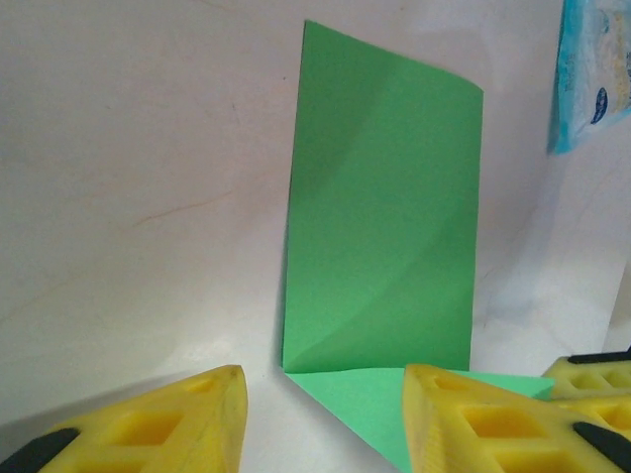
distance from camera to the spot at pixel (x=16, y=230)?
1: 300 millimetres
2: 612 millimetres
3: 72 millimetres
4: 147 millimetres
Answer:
3
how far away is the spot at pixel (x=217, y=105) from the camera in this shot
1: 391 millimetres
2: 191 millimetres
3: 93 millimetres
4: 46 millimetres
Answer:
3
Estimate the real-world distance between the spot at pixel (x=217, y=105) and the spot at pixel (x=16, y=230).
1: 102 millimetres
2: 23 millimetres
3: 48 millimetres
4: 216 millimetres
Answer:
3
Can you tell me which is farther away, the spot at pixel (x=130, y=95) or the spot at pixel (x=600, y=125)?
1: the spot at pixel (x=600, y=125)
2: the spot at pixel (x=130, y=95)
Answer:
1
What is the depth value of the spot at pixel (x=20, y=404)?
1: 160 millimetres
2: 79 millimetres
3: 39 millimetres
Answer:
2
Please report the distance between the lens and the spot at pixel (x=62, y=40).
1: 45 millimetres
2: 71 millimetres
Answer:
2
